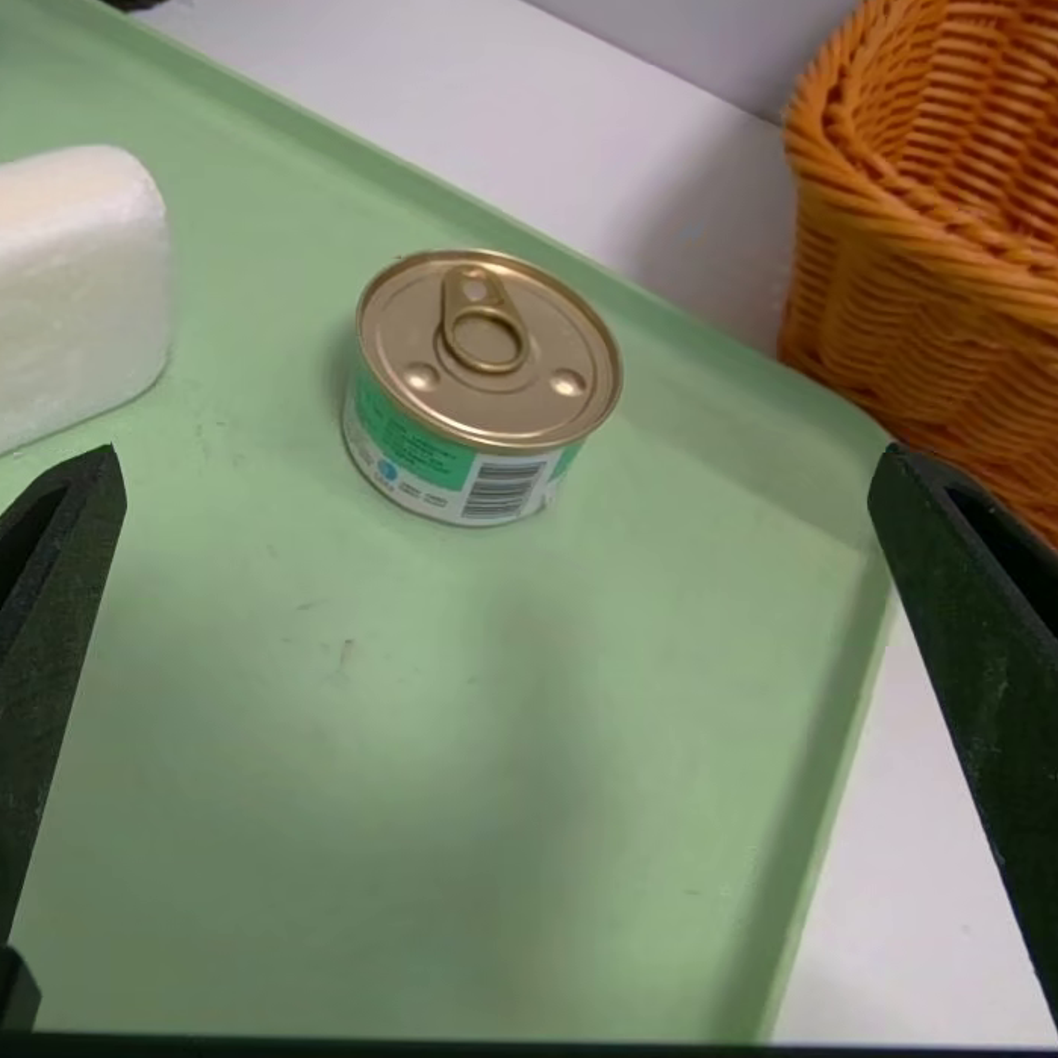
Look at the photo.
Check whether the width of the can is under 3 cm.
No

Can you tell how far the green label at column 424, row 454 is from the camera (cm)?
22.8

Please estimate how far the can at column 485, row 382 lies from the green tray at column 451, row 768. [cm]
8.9

